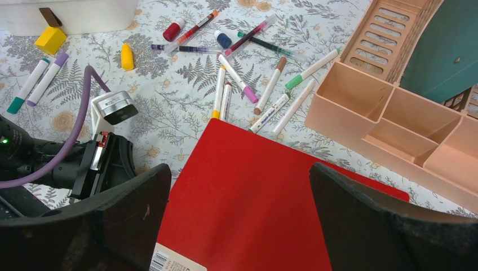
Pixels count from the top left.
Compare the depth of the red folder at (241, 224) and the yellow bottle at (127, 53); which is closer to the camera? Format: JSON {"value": "red folder"}
